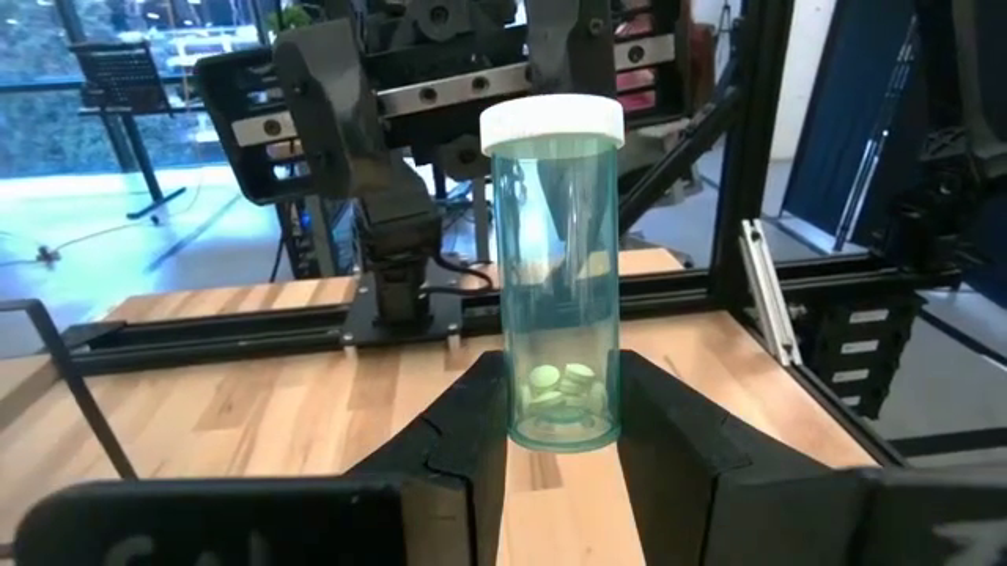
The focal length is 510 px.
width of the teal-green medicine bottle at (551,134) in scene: 0.022 meters
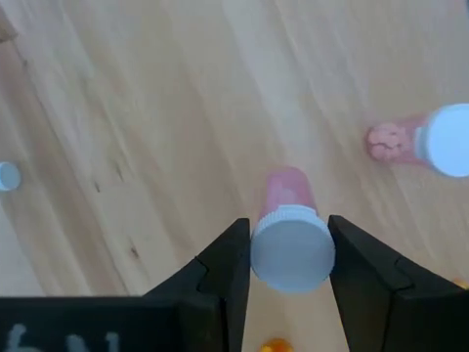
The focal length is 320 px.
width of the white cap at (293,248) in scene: 0.024 meters
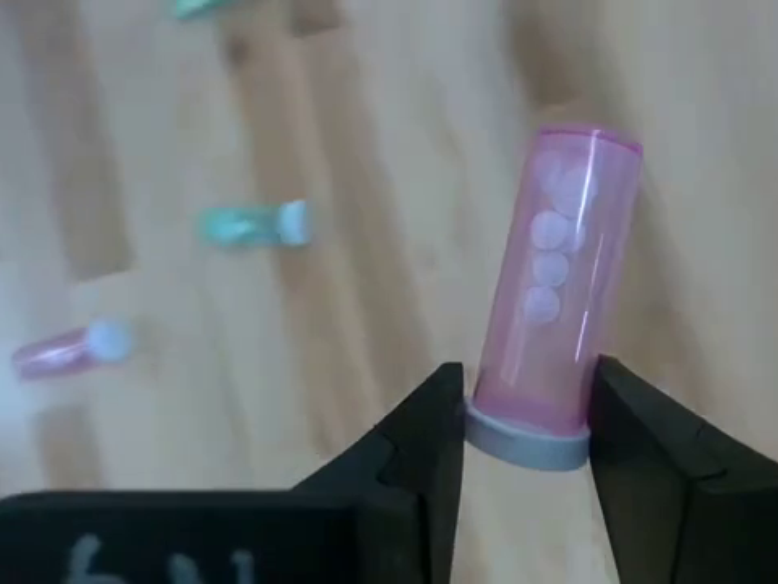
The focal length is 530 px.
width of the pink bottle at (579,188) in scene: 0.022 meters
